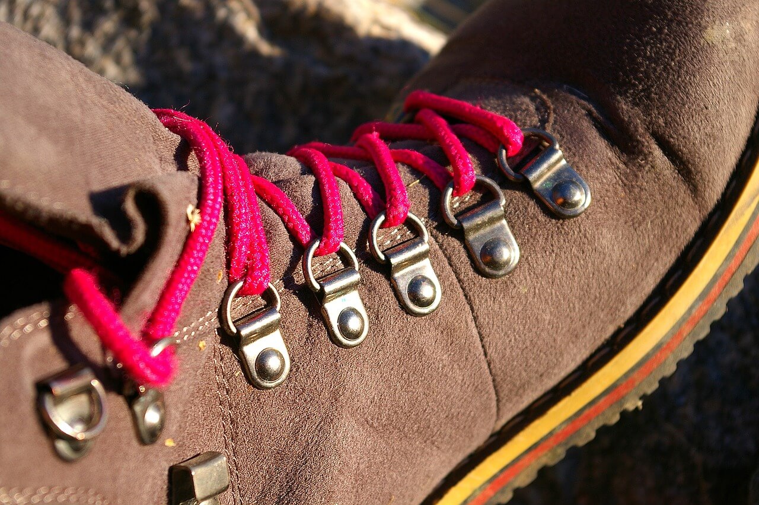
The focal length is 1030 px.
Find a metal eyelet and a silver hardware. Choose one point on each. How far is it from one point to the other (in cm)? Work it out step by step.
Metal eyelet: at (409, 267), depth ≈ 22.3 cm
Silver hardware: at (339, 298), depth ≈ 21.5 cm
Difference across the image ≈ 1.6 cm
Depth difference = 22.3 − 21.5 = 0.8 cm
Total distance = √(difference across the image² + depth difference²) = √(1.6² + 0.8²) = 1.8 cm
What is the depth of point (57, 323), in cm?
18.4
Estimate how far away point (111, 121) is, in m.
0.199
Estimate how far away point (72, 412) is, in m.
0.183
